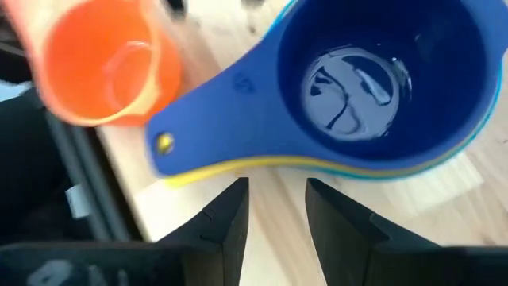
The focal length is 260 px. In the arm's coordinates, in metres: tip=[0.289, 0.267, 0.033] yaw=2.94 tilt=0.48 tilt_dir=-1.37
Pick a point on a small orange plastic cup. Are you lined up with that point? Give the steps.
Small orange plastic cup: at (99, 67)
Spot straight below the gripper: (284, 179)
Offset right in the picture ≈ -0.119 m
Offset up in the picture ≈ 0.072 m
Picture right, in the arm's axes = (cos(yaw), sin(yaw)) = (cos(2.94), sin(2.94)) = (-0.980, 0.200)
Picture up, in the arm's axes = (-sin(yaw), cos(yaw)) = (-0.200, -0.980)
Move = offset right × picture right + offset up × picture up = -0.119 × (-0.980, 0.200) + 0.072 × (-0.200, -0.980) = (0.102, -0.094) m
Target = tip + move = (0.289, 0.267) + (0.102, -0.094) = (0.391, 0.173) m
Length of the move = √(0.102² + (-0.094)²) = 0.139 m
Lined up (within 0.02 m)? 0.139 ≥ 0.02, so no
